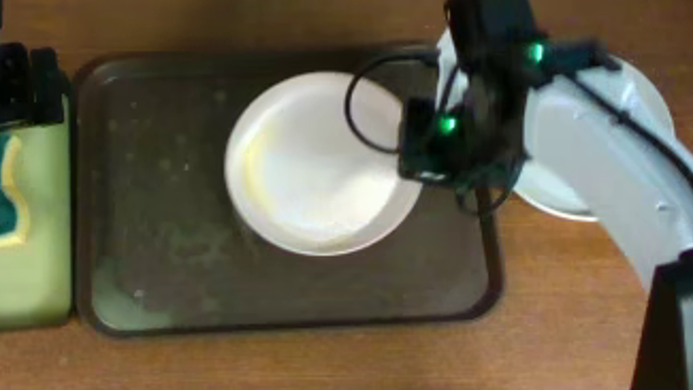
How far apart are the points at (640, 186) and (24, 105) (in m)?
0.46
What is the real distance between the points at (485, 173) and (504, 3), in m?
0.16
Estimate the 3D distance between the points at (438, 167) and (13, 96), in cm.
34.9
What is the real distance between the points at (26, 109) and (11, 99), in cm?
1.5
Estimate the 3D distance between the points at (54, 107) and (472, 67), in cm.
33.0
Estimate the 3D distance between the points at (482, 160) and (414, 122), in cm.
7.1
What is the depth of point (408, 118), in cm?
81.1
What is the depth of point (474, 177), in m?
0.81
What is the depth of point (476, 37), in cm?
72.8
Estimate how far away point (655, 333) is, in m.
0.48
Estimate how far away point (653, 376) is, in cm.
49.2
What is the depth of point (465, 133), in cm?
76.6
